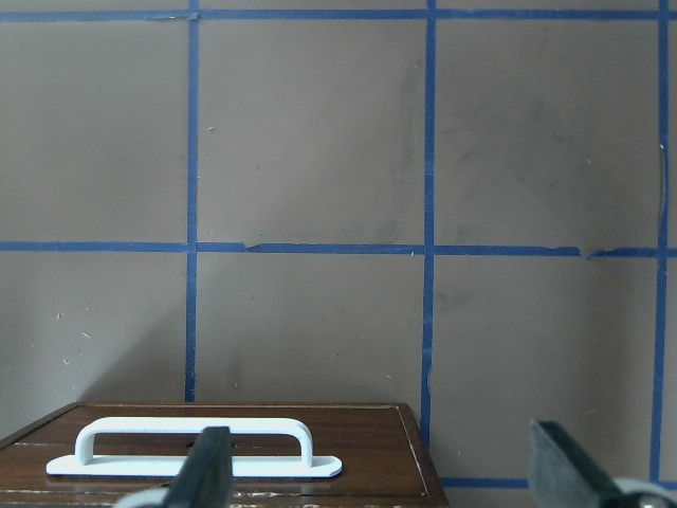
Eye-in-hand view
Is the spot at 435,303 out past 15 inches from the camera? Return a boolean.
true
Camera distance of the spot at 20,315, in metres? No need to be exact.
Roughly 0.51 metres from the viewpoint.
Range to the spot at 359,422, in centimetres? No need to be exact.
The depth is 45 centimetres.
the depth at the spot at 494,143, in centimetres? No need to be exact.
Roughly 49 centimetres from the viewpoint.
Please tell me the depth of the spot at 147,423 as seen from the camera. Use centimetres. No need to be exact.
Estimated at 34 centimetres.
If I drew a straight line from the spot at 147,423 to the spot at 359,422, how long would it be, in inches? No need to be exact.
About 7 inches.
